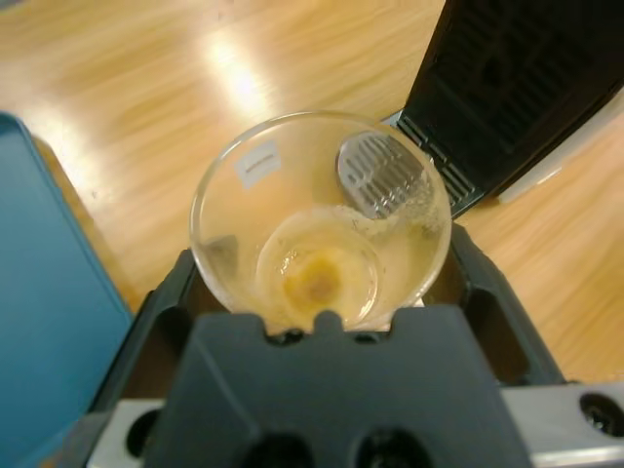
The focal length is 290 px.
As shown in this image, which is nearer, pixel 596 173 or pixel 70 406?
pixel 70 406

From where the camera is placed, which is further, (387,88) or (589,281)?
(387,88)

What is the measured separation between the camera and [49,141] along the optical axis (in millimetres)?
212

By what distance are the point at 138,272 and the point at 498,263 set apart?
0.787ft

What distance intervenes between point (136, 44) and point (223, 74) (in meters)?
0.085

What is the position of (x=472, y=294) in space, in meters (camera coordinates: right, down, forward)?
(0.043, 0.012, 0.080)

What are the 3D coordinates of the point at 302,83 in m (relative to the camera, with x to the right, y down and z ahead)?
(-0.013, -0.142, 0.243)

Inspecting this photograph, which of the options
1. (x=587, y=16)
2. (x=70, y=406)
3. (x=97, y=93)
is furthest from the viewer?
(x=97, y=93)

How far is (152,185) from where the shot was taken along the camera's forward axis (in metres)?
0.205

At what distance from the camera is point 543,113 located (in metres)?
0.136

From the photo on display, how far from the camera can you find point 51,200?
19.6 centimetres

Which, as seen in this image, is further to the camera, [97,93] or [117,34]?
[117,34]

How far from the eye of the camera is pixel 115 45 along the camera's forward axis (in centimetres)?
24.6

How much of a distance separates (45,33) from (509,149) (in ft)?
1.287

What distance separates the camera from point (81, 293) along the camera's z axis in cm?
17.7

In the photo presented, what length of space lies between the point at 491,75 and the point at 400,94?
0.367ft

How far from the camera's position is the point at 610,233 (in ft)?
0.695

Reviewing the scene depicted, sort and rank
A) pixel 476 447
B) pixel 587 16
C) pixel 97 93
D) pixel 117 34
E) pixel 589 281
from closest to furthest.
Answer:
pixel 476 447 → pixel 587 16 → pixel 589 281 → pixel 97 93 → pixel 117 34

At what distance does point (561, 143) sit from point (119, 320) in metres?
0.265

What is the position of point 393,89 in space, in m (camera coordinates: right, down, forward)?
(0.064, -0.140, 0.247)

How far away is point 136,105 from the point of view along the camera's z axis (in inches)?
8.91

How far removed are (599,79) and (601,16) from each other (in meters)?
0.023

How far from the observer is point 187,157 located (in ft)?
0.701
